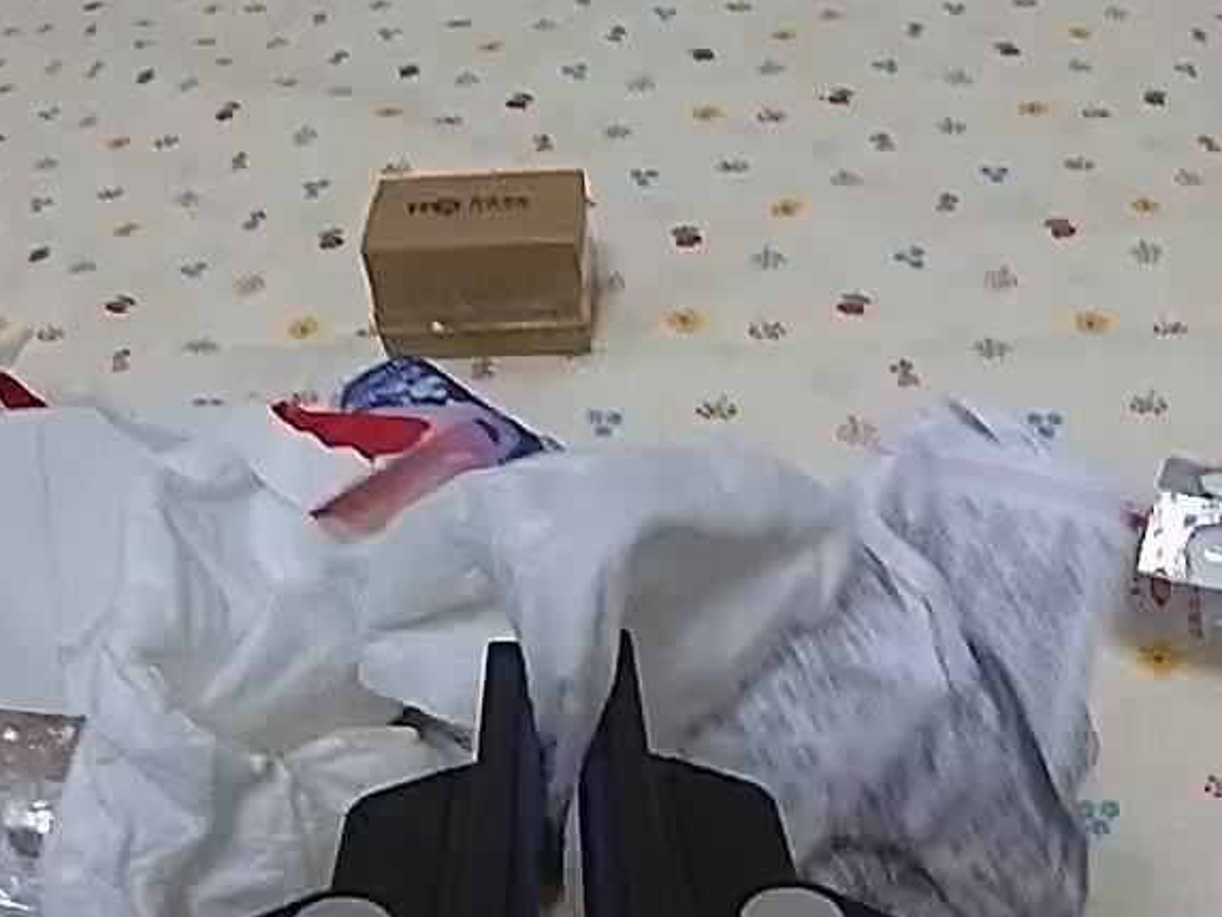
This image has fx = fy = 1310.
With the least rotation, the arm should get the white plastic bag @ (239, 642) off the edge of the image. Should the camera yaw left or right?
right
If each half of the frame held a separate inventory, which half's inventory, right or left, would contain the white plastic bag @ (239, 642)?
left
